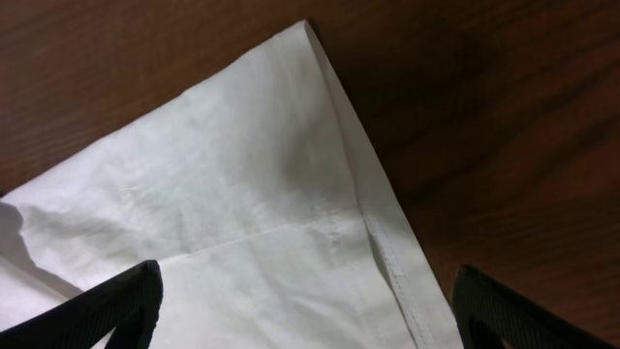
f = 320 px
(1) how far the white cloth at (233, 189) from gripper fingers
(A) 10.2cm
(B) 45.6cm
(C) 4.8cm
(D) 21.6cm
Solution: A
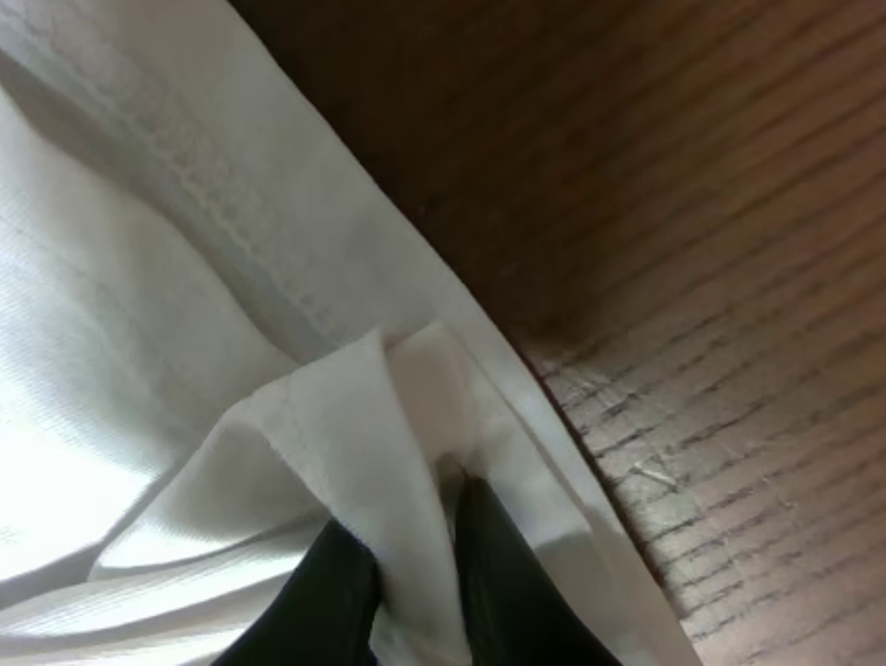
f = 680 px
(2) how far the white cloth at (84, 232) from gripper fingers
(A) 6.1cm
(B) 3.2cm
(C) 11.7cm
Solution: A
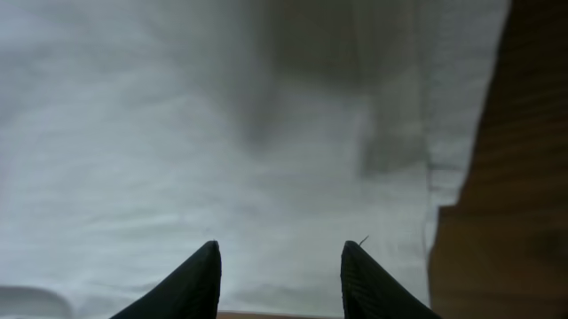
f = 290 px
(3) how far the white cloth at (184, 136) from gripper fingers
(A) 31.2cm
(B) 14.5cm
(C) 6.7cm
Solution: C
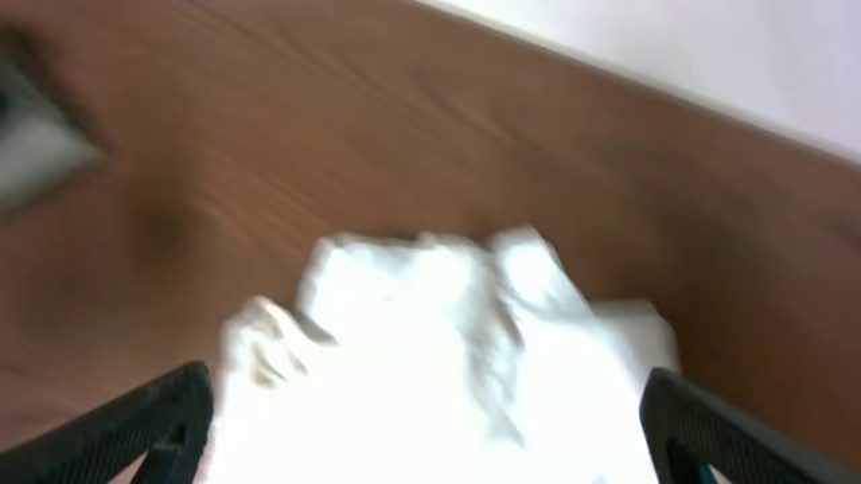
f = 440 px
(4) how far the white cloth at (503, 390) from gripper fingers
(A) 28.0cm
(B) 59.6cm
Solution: A
